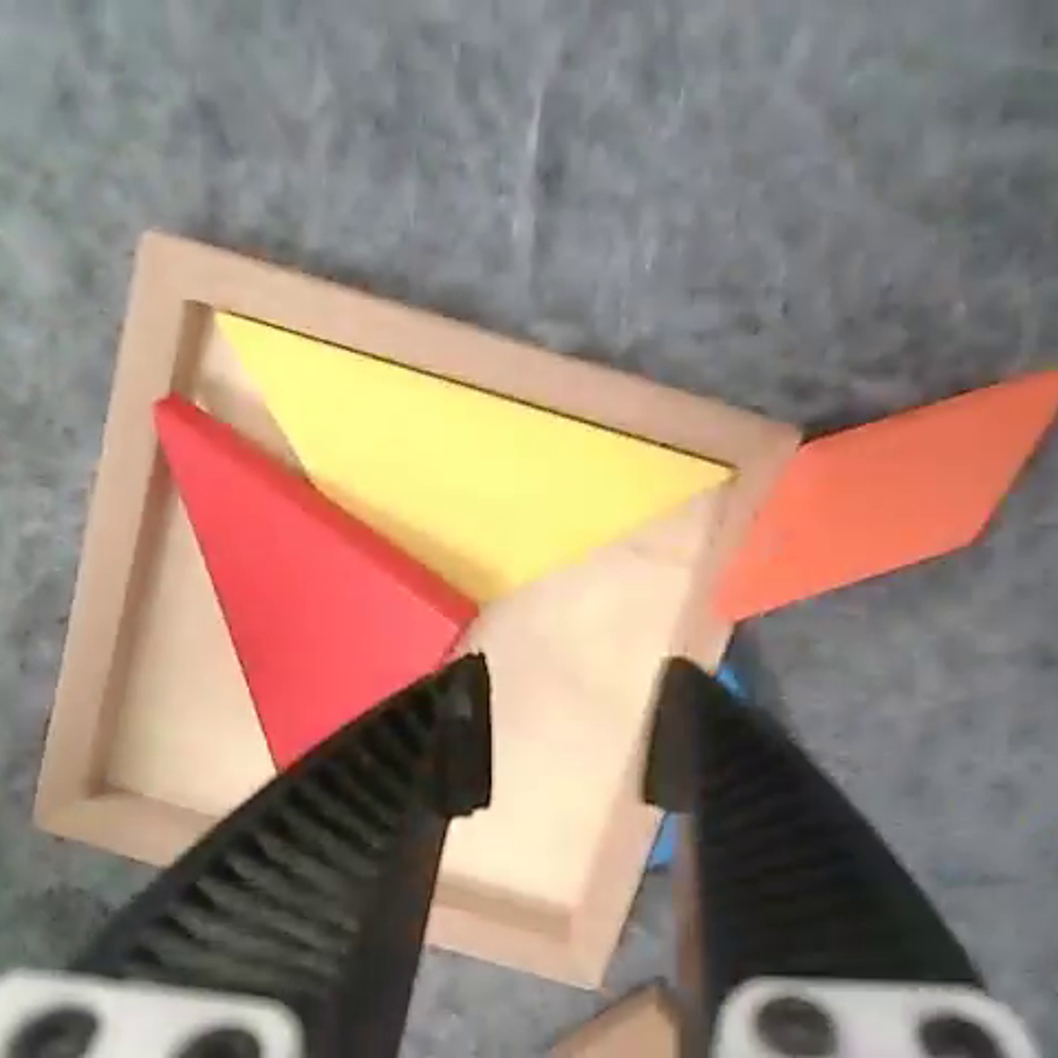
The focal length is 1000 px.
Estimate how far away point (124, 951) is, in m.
0.08
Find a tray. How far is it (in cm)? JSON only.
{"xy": [104, 598], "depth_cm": 19.6}
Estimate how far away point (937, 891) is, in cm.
20.4
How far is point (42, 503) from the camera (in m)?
0.20
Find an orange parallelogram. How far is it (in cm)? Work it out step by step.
Location: (891, 497)
Opposite edges: (873, 424), (918, 559)
Span in the image = sqrt((918 - 873)^2 + (559 - 424)^2) = 142 px
Physical span ≈ 2.5 cm
Depth = focal length * physical span / span in the image = 1000 * 2.5 / 142 = 17.6 cm
